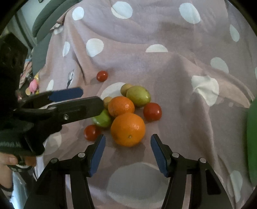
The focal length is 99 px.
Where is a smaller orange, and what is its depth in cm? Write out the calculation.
Pixel: (121, 106)
Edge pixels: (107, 109), (132, 102)
Size in the image = sqrt((132 - 107)**2 + (109 - 102)**2) = 26 px
True size ~ 4.0 cm
Depth = focal length * true size / size in the image = 99 * 4.0 / 26 = 15.2 cm
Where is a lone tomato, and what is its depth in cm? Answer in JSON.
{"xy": [102, 76], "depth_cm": 24.6}
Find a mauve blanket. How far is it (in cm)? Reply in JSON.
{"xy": [160, 67], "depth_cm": 20.8}
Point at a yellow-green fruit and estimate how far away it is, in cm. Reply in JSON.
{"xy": [138, 96], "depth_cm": 15.4}
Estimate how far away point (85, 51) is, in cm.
26.1
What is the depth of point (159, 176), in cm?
8.6
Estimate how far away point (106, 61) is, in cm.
25.3
